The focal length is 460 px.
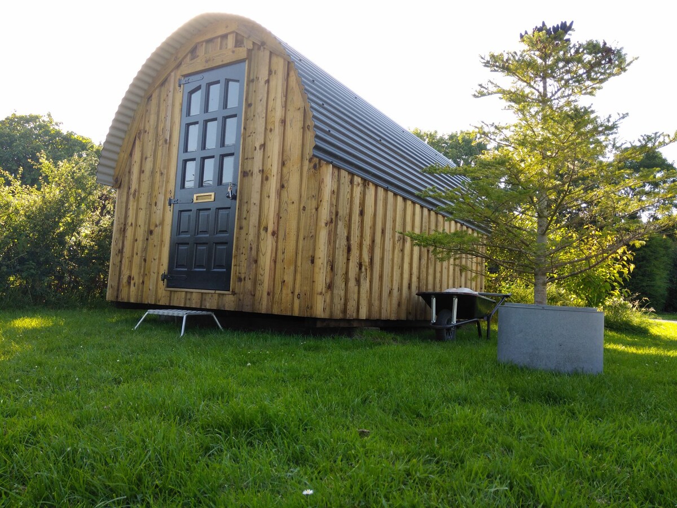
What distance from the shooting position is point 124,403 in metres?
2.72

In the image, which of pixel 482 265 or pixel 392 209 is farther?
pixel 482 265

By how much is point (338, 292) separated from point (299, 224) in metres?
1.00

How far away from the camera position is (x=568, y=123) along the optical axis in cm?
423

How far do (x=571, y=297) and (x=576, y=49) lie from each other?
7510 mm

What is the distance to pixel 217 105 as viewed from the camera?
712 cm

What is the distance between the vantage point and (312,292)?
5.70 meters

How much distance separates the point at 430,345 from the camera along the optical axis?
583 cm

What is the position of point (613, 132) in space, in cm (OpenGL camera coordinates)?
(261, 115, -440)

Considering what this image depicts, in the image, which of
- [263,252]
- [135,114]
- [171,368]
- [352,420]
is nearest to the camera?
[352,420]

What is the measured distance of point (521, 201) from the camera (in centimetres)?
450

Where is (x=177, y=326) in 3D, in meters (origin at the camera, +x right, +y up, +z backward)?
(-2.34, -1.05, -6.73)

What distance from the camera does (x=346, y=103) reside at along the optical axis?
7.63 m

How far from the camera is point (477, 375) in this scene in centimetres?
374

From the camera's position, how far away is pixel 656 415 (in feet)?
9.11

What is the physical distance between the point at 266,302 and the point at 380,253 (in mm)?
1821

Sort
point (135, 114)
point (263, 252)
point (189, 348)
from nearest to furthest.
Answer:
point (189, 348), point (263, 252), point (135, 114)

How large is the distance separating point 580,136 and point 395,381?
2.89m

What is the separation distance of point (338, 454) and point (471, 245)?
3585 millimetres

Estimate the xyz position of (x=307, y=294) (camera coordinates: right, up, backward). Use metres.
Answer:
(-0.39, -0.50, -5.74)

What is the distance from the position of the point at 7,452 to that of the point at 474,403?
249 centimetres

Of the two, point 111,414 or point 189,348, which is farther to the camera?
point 189,348

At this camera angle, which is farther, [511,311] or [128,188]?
[128,188]
